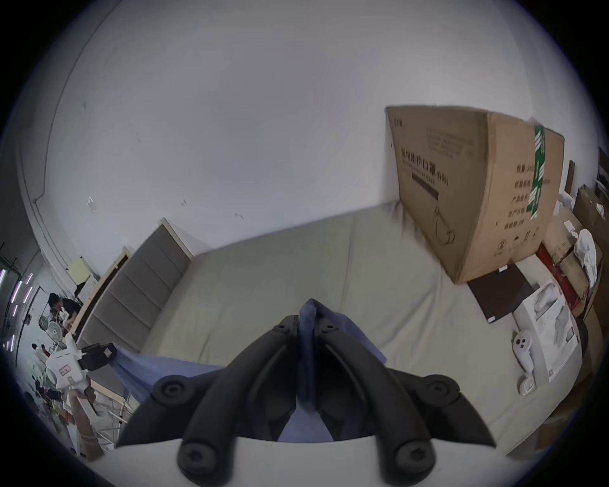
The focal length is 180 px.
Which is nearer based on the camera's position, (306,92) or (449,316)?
(449,316)

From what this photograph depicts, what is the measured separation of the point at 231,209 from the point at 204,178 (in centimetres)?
24.4

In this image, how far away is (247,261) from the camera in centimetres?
91.6

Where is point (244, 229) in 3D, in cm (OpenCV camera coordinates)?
(-37.8, -8.9, 108.7)

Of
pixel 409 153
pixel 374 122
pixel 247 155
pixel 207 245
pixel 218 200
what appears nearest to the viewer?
pixel 409 153

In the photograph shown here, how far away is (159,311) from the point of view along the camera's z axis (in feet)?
2.716

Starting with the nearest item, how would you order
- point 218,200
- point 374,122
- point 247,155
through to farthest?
point 374,122 → point 247,155 → point 218,200

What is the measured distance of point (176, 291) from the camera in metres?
0.939

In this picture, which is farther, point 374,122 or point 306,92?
point 374,122

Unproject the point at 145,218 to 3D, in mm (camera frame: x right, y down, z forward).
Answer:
(-1262, -201, 1060)

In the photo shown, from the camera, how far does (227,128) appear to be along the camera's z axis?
0.718 m

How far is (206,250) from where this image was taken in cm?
121.4

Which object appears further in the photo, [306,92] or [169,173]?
[169,173]

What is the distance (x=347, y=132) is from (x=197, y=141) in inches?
30.22

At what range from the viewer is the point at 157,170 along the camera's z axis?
833 mm

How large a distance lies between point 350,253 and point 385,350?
16.06 inches

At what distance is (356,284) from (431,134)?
0.550 metres

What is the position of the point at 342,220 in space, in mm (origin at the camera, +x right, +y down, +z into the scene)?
(198, -124, 920)

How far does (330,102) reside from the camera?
0.638 m

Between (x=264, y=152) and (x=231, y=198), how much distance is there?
0.333 meters

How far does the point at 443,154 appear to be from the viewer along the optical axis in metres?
0.369

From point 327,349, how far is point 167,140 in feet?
3.988

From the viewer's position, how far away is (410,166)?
0.624 m
